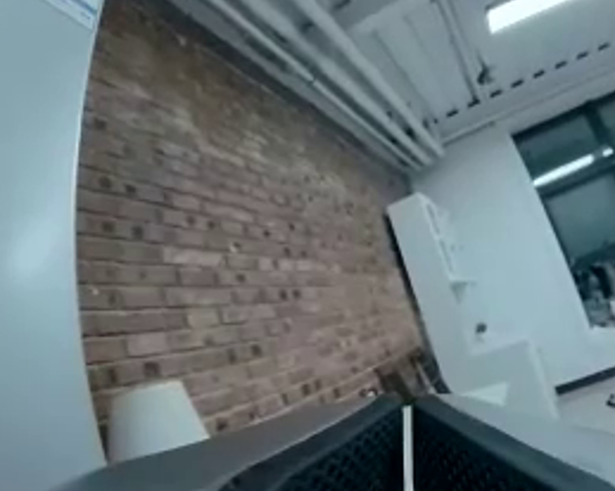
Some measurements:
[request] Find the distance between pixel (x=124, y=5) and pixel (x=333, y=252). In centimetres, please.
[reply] 134.9
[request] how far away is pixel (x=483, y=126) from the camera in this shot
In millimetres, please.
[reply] 3046
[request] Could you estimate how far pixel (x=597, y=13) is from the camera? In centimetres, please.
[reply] 196.2
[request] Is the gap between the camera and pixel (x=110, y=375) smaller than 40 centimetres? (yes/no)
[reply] No.
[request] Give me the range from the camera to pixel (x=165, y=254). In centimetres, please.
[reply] 100.8
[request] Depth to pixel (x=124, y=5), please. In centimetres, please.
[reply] 112.2
